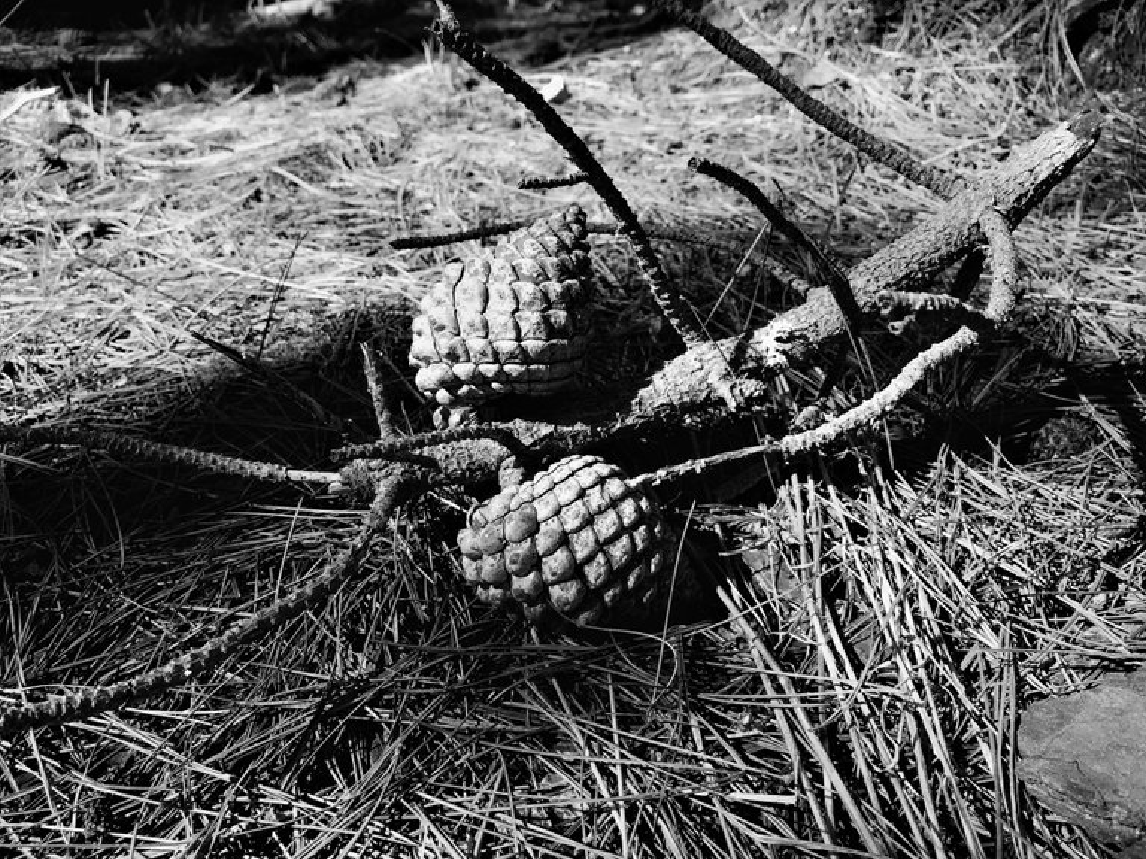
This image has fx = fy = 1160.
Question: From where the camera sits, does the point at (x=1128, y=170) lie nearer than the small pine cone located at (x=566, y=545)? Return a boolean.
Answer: false

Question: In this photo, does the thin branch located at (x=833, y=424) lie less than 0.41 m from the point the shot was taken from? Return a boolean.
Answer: false

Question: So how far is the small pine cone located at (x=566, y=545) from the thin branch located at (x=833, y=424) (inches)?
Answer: 5.4 in

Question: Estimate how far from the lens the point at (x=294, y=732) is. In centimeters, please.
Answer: 45.6 cm

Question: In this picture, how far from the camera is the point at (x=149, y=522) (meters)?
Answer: 0.533 m

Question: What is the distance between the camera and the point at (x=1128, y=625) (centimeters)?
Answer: 48.2 cm

